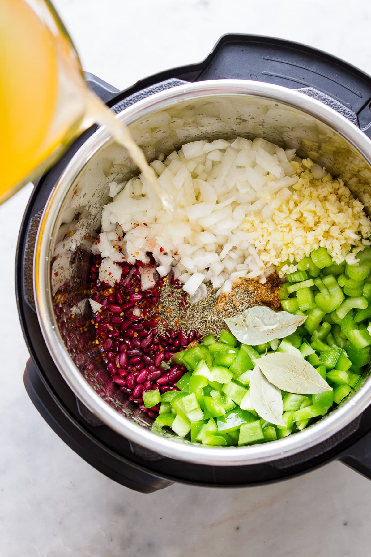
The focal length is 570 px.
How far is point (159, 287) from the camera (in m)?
0.467
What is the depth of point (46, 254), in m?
0.386
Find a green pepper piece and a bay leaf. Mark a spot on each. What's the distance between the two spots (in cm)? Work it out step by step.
Green pepper piece: pixel (232, 420), depth ≈ 41.1 cm
Bay leaf: pixel (263, 325), depth ≈ 44.2 cm
Offset in the image plane ≈ 7.1 cm
Depth offset = 44.2 - 41.1 = 3.1 cm
Distance = √(offset in the image plane² + depth offset²) = √(7.1² + 3.1²) = 7.7 cm
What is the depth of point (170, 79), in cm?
38.6
